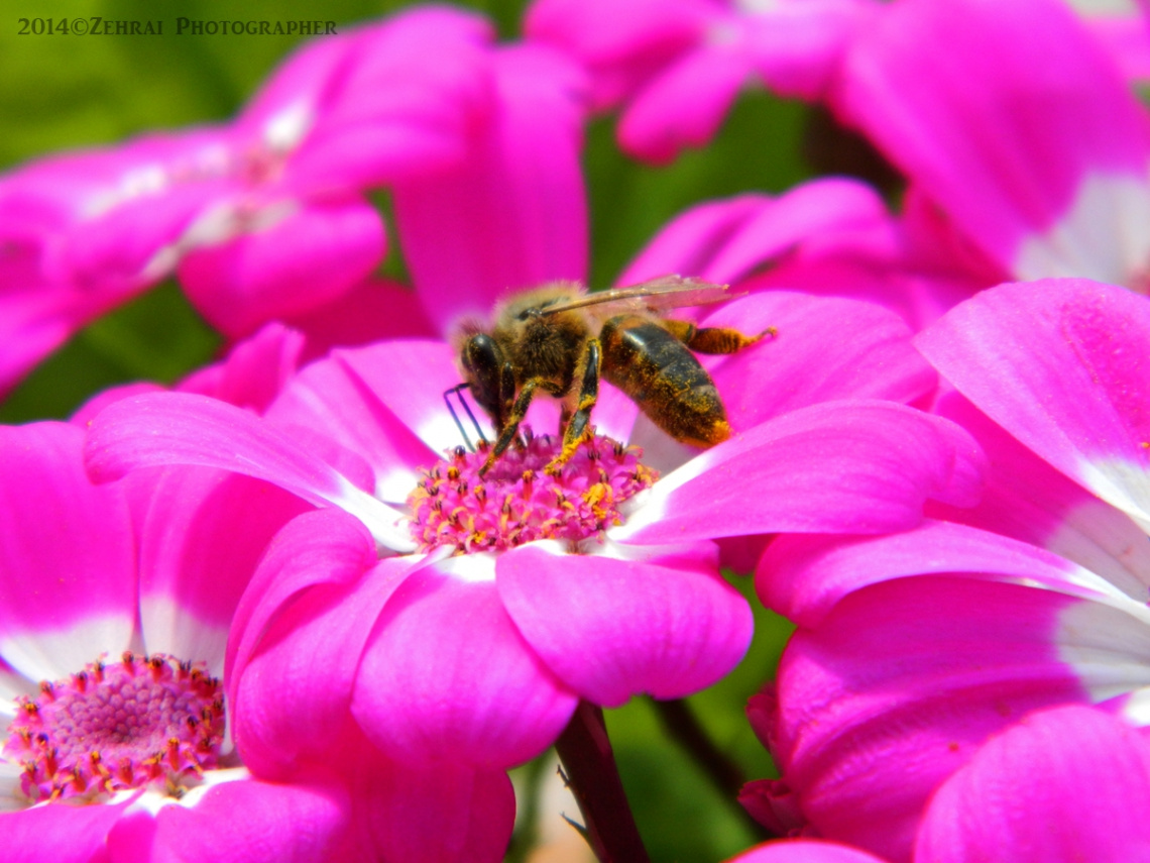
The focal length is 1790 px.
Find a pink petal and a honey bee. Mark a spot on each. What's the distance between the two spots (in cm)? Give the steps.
Pink petal: at (814, 476), depth ≈ 6.9 cm
Honey bee: at (593, 350), depth ≈ 8.7 cm
Gap in the image plane ≈ 1.0 cm
Depth gap = 8.7 - 6.9 = 1.8 cm
Total distance = √(gap in the image plane² + depth gap²) = √(1.0² + 1.8²) = 2.1 cm
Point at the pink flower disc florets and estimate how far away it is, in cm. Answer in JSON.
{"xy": [525, 495], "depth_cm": 8.2}
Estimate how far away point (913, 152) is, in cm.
9.7
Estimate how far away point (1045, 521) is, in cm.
7.3
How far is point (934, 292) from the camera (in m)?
0.096
